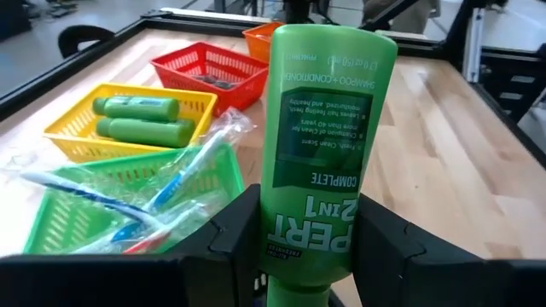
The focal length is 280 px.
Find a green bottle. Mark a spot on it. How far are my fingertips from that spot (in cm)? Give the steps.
Where the fingertips would meet: at (300, 204), depth ~ 11.0 cm
Green bottle: at (320, 136), depth ~ 7.6 cm
Forward = object depth - fingertip depth = 7.6 - 11.0 = -3.4 cm
Right of the fingertips ~ 0.3 cm
Down from the fingertips ~ -2.5 cm
Total distance = sqrt(forward**2 + right**2 + down**2) = sqrt((-3.4)**2 + 0.3**2 + (-2.5)**2) = 4.2 cm
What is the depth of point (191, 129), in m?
0.344
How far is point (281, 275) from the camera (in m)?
0.087
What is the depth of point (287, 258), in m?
0.085
